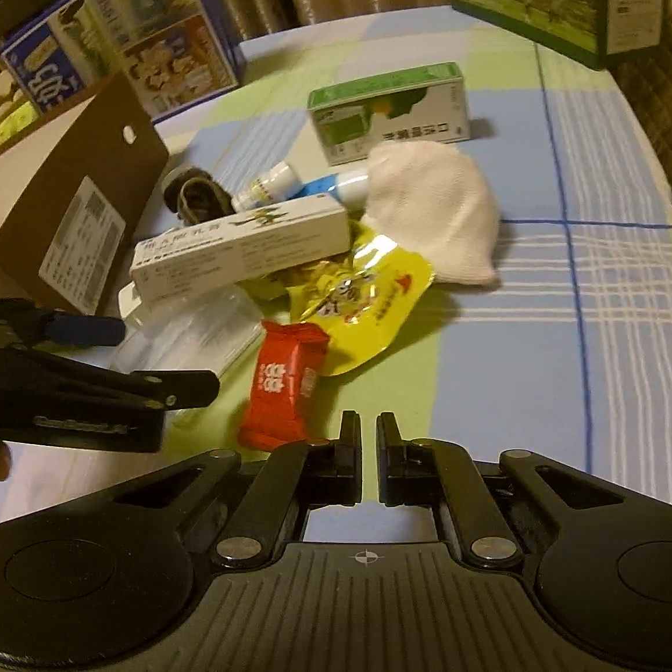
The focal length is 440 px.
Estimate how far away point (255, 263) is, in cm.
23.6
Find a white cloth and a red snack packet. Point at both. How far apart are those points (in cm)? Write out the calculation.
White cloth: at (429, 198), depth ≈ 22.8 cm
Red snack packet: at (290, 358), depth ≈ 20.7 cm
Gap across the image ≈ 11.0 cm
Depth gap = 22.8 - 20.7 = 2.1 cm
Total distance = √(gap across the image² + depth gap²) = √(11.0² + 2.1²) = 11.2 cm
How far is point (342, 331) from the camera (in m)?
0.230
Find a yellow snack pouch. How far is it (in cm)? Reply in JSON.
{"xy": [361, 295], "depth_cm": 23.4}
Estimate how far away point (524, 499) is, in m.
0.074
